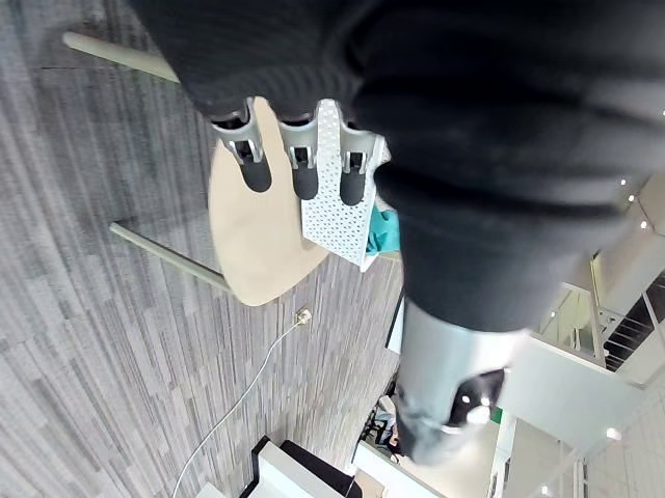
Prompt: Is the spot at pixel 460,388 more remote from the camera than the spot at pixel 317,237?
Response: No

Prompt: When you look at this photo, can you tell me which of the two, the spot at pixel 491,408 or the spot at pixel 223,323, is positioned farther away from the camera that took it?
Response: The spot at pixel 223,323

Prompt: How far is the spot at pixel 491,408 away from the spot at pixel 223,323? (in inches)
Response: Roughly 43.1 inches

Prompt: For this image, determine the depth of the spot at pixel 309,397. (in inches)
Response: Roughly 80.1 inches

